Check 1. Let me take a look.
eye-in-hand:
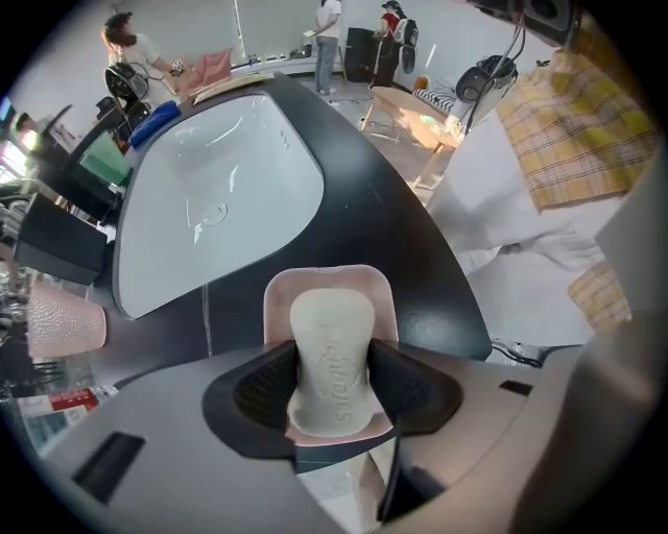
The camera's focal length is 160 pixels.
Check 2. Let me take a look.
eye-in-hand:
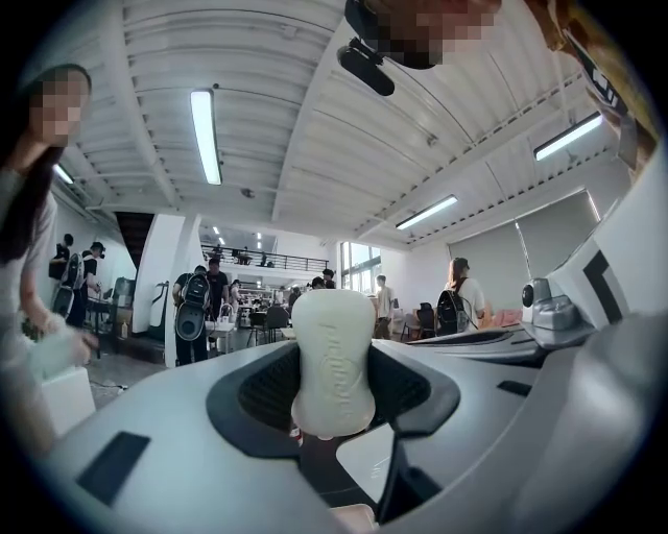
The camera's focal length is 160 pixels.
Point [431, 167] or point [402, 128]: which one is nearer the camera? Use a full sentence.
Comparing how far point [431, 167] and point [402, 128] are from the camera, the nearer is point [402, 128].
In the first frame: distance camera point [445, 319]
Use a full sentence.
The distance from the camera to point [445, 319] comes out to 12.1 cm.
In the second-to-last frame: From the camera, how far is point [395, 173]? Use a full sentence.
In camera coordinates, point [395, 173] has a depth of 16.3 cm.
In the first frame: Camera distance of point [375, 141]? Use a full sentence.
Looking through the camera, point [375, 141] is about 154.7 cm away.
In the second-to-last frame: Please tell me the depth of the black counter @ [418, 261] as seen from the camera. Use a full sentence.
The distance from the camera to the black counter @ [418, 261] comes out to 13.5 cm.
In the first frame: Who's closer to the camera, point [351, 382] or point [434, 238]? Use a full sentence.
Weighing point [351, 382] against point [434, 238] for camera distance, the nearer is point [351, 382].
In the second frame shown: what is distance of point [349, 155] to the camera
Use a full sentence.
Point [349, 155] lies at roughly 173.7 cm from the camera.
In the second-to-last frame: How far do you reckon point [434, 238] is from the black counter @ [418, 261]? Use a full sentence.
The vector from point [434, 238] to the black counter @ [418, 261] has a length of 3.4 cm.
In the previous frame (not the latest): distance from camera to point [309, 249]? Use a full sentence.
Point [309, 249] appears at a camera distance of 13.5 cm.
